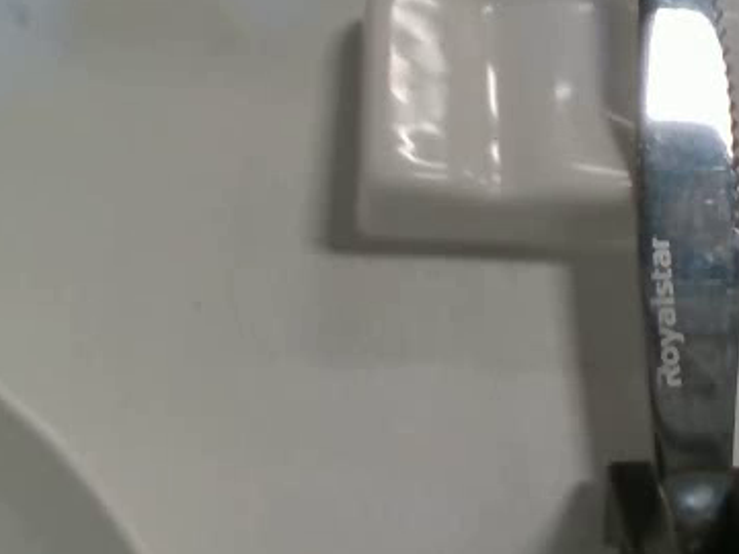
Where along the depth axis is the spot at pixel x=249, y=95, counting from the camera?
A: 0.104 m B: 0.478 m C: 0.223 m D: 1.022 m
C
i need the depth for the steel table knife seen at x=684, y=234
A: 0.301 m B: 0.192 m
B
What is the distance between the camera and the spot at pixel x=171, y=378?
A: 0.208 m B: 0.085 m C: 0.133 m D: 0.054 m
A
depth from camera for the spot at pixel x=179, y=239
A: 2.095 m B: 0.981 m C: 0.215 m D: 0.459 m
C
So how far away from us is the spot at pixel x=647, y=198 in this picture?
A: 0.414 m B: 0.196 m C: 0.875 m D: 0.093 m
B
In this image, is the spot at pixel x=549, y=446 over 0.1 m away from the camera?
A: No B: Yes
B
